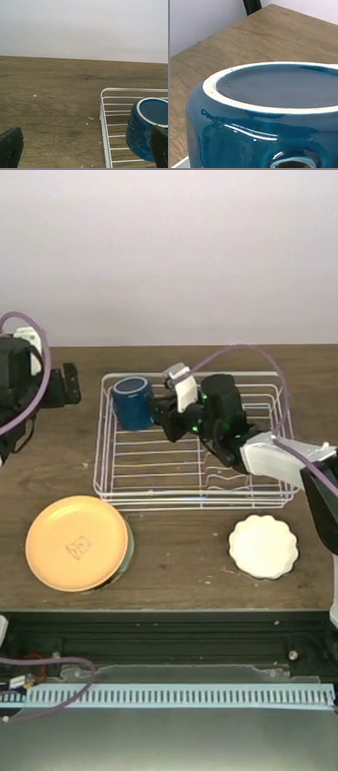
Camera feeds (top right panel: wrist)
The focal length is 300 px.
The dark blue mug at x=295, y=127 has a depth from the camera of 8.9 centimeters.
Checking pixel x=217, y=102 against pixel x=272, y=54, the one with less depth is pixel x=217, y=102.
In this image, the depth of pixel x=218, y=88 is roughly 11.6 centimeters.
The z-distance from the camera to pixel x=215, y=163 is 9.8 centimeters.
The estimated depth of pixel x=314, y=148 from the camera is 8.8 centimeters.
